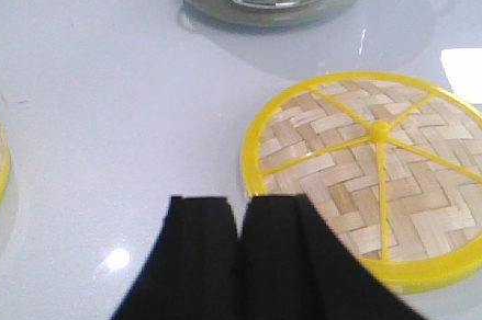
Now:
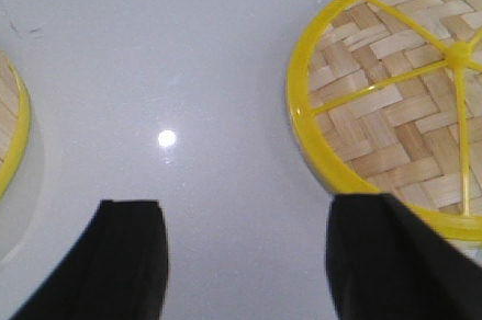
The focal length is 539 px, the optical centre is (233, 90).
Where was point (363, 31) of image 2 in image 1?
[306, 112]
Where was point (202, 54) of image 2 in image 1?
[169, 128]
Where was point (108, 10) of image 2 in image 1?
[90, 90]
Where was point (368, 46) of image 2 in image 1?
[309, 124]
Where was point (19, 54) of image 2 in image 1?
[5, 121]
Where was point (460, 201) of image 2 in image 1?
[380, 248]
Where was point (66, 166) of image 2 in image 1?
[37, 215]
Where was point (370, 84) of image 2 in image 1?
[309, 152]
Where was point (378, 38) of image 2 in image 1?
[317, 118]
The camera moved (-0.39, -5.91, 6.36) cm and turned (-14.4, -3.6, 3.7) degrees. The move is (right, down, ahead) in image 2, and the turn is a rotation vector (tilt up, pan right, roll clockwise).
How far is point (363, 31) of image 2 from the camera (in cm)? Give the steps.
Match in image 1: (306, 112)
Lens distortion: small
Without the rotation = (306, 112) rotated by (14.4, 3.6, -3.7) degrees = (340, -32)
Shift in y = -32 - 31 = -63 px
Pixels from centre = -32 - 90 = -122 px
Depth = (focal length · move down - pixels from centre · move ahead) / shift = (539 · (-5.91) - (-122) · 6.36) / (-63) = (-3185.49 - (-775.92)) / (-63) = -2409.57 / (-63) = 38.2 cm
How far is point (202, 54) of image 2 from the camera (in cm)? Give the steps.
Match in image 1: (169, 128)
Lens distortion: small
Without the rotation = (169, 128) rotated by (14.4, 3.6, -3.7) degrees = (201, -5)
Shift in y = -5 - 54 = -59 px
Pixels from centre = -5 - 90 = -95 px
Depth = (focal length · move down - pixels from centre · move ahead) / shift = (539 · (-5.91) - (-95) · 6.36) / (-59) = (-3185.49 - (-604.2)) / (-59) = -2581.29 / (-59) = 43.8 cm
